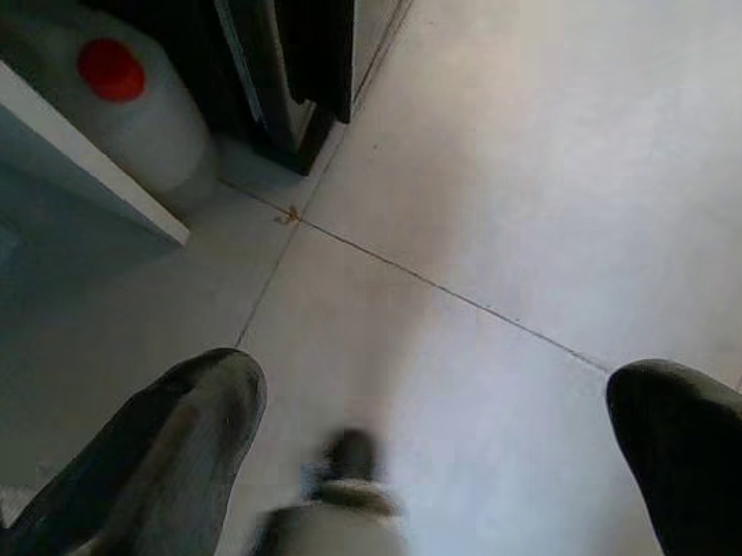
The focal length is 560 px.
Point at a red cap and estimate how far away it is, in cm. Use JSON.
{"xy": [112, 69], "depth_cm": 41.3}
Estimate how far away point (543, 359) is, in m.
0.64
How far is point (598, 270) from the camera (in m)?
0.66
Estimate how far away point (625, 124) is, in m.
0.68
